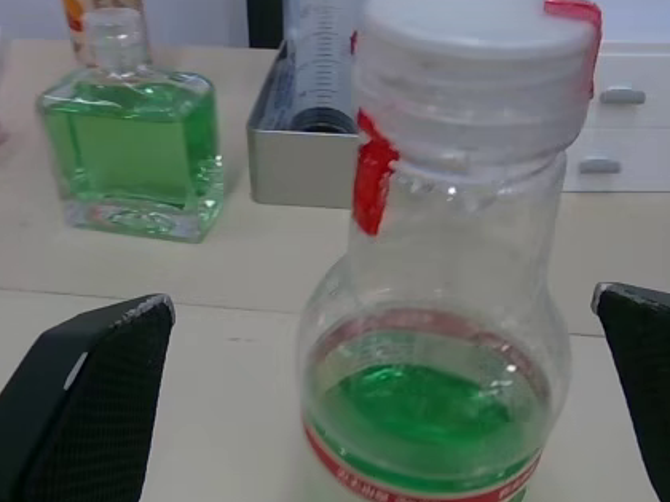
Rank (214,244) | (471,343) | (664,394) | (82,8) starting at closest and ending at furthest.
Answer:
(664,394), (471,343), (214,244), (82,8)

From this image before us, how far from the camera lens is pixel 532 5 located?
0.309 ft

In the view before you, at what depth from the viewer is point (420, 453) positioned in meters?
0.132

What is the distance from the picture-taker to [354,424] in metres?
0.137

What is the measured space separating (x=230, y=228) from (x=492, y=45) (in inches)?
12.34

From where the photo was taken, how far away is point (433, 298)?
120 millimetres

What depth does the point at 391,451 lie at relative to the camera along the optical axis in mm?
134

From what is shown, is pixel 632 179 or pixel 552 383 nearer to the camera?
pixel 552 383

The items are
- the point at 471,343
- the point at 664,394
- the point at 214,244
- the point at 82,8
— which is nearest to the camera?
the point at 664,394

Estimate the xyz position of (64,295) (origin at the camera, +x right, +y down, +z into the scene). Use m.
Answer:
(-0.147, 0.024, 0.339)

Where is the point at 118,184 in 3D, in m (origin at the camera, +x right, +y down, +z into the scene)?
(-0.126, -0.039, 0.364)

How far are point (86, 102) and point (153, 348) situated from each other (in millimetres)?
301

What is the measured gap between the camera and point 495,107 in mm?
93

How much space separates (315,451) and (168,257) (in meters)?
0.238

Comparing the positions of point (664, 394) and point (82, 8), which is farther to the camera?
point (82, 8)

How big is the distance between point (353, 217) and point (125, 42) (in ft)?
0.928

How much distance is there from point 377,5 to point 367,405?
0.080 m

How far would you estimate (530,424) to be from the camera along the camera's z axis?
0.133 meters

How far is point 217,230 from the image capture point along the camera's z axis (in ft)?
1.271

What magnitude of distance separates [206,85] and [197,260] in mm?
106

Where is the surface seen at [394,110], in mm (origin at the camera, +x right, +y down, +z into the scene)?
(9, -22, 98)

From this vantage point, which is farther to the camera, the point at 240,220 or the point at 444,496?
the point at 240,220

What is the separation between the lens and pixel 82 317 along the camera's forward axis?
8.0 cm
